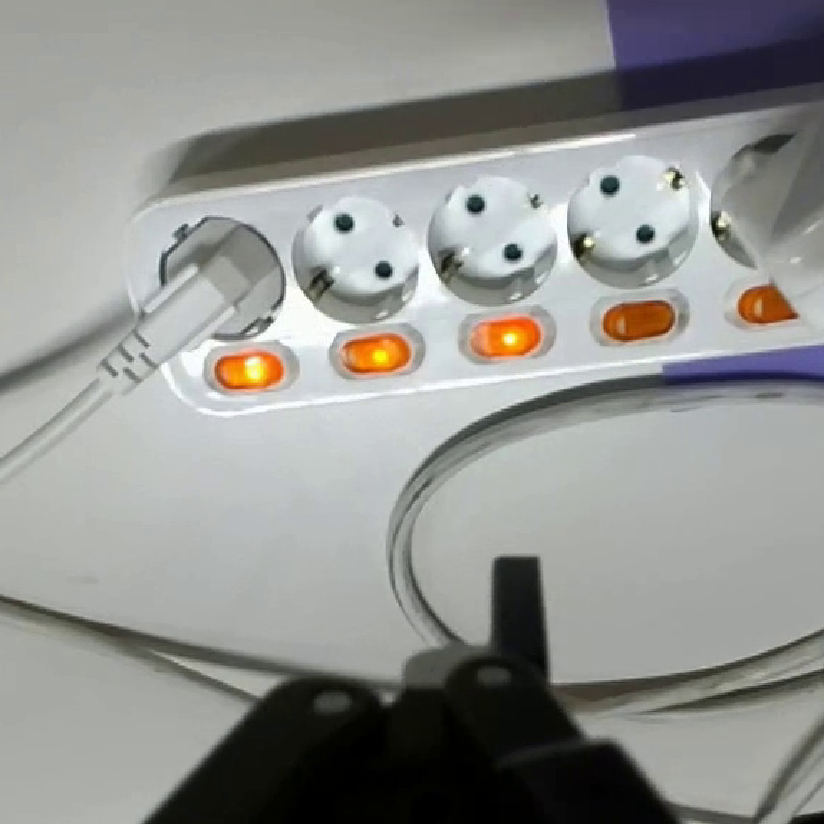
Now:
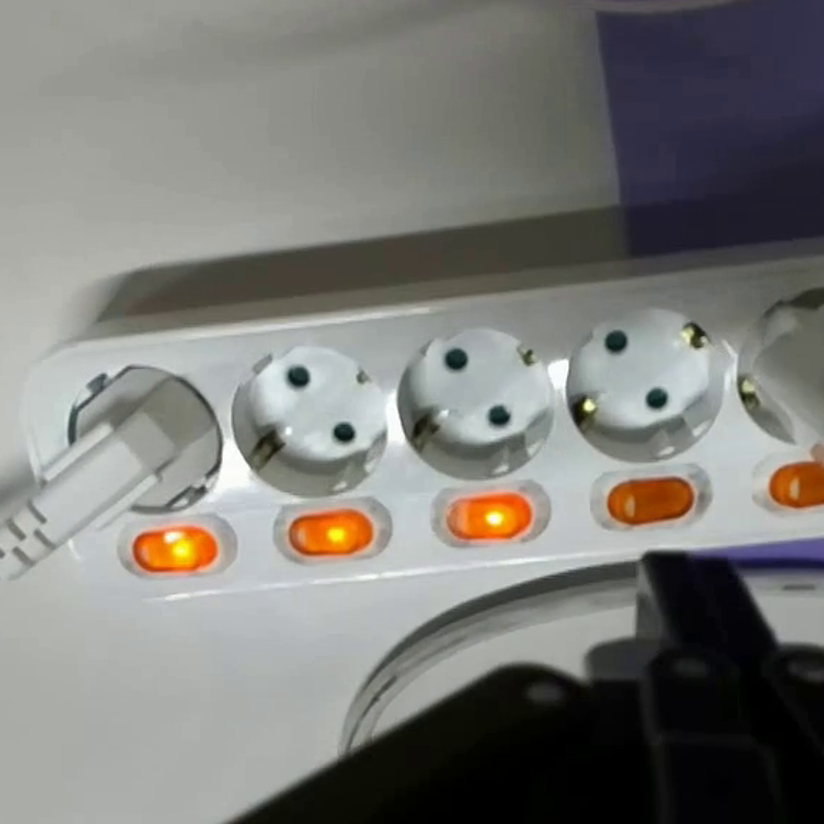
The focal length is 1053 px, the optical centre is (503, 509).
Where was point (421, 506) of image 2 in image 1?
[449, 329]
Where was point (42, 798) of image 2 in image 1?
[145, 585]
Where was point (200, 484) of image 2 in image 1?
[267, 315]
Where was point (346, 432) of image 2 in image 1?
[385, 269]
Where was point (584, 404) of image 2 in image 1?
[584, 240]
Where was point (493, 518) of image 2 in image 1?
[509, 339]
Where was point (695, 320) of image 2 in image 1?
[674, 165]
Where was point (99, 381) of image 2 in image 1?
[182, 230]
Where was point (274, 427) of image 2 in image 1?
[325, 266]
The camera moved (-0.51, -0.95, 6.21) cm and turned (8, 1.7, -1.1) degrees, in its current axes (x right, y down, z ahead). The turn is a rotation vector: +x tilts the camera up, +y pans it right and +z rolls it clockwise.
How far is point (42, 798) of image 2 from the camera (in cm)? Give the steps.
Same point in image 1: (145, 585)
Lens distortion: small
Corrected for the turn = (145, 585) rotated by (-8, -1.7, 1.1) degrees = (99, 729)
Disparity in y = 729 − 798 = -69 px
Pixels from centre = 729 − 509 = 220 px
Depth = (focal length × move down − pixels from centre × move ahead) ÷ disparity = (1053 × (-0.95) − 220 × 6.21) ÷ (-69) = (-1000.35 − 1366.2) ÷ (-69) = -2366.55 ÷ (-69) = 34.3 cm
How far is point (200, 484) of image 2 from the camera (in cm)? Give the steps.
Same point in image 1: (267, 315)
Lens distortion: small
Corrected for the turn = (267, 315) rotated by (-8, -1.7, 1.1) degrees = (240, 459)
Disparity in x = 240 − 200 = 40 px
Pixels from centre = 240 − 503 = -263 px
Depth = (focal length × move right − pixels from centre × move ahead) ÷ disparity = (1053 × (-0.51) − (-263) × 6.21) ÷ 40 = (-537.03 − (-1633.23)) ÷ 40 = 1096.2 ÷ 40 = 27.4 cm
